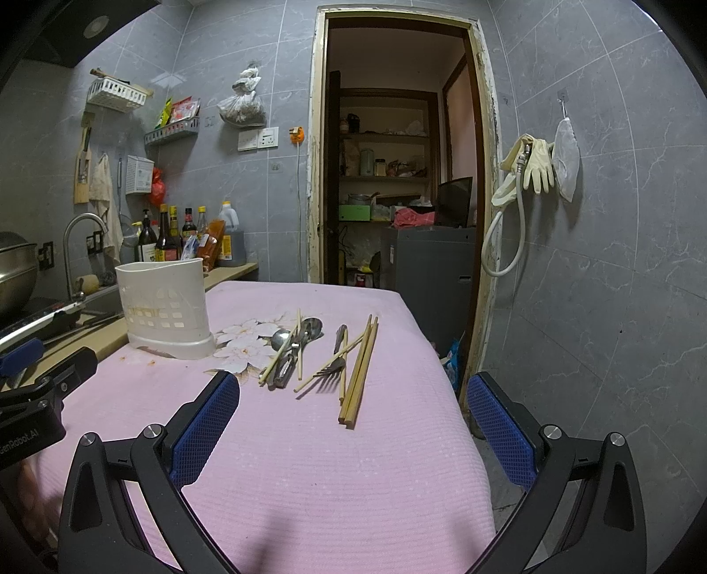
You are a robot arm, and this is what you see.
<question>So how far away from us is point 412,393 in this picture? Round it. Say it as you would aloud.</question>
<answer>Twenty-seven centimetres</answer>
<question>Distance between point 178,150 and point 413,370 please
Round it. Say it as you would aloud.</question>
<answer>One hundred twenty-seven centimetres</answer>
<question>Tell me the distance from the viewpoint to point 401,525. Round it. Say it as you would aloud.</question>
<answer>Twelve centimetres</answer>
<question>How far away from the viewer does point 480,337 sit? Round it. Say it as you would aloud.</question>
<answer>One hundred ten centimetres</answer>
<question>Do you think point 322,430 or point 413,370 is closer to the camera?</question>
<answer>Point 322,430</answer>
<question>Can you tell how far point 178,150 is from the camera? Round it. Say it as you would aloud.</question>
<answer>Ninety-one centimetres</answer>
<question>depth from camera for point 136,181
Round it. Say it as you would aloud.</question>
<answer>Seventy-five centimetres</answer>
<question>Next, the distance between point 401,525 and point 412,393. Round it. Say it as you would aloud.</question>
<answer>Fifteen centimetres</answer>
